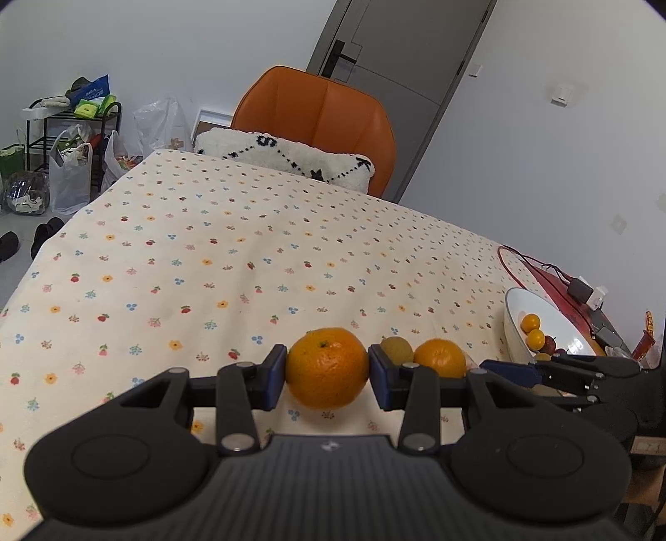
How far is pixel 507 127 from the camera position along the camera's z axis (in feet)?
3.89

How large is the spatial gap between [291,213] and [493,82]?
5.390 feet

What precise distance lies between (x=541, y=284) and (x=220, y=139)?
76.3cm

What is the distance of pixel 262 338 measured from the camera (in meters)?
0.20

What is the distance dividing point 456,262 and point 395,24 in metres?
1.66

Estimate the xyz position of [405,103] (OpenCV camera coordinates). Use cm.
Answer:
(46.2, -105.5, 161.8)

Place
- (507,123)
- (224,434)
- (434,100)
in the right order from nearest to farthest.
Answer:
1. (224,434)
2. (507,123)
3. (434,100)

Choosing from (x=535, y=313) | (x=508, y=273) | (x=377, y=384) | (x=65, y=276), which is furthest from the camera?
(x=508, y=273)

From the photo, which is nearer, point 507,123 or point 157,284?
point 157,284

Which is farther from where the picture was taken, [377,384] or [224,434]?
[377,384]

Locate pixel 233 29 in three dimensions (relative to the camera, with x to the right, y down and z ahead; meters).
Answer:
(-0.504, -1.313, 1.181)

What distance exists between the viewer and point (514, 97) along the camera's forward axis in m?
1.13

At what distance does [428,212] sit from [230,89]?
1.34m

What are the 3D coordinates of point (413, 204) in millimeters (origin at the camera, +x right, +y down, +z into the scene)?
(536, -468, 1872)

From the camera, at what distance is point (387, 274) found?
1.057ft

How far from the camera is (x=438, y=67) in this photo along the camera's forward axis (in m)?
1.48

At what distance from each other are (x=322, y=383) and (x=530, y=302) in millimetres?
350

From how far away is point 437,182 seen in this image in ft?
5.51

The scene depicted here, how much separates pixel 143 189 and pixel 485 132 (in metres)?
1.60

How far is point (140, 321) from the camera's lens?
0.16 m

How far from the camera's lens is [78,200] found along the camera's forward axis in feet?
3.85

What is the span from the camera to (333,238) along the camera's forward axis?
33.8 cm
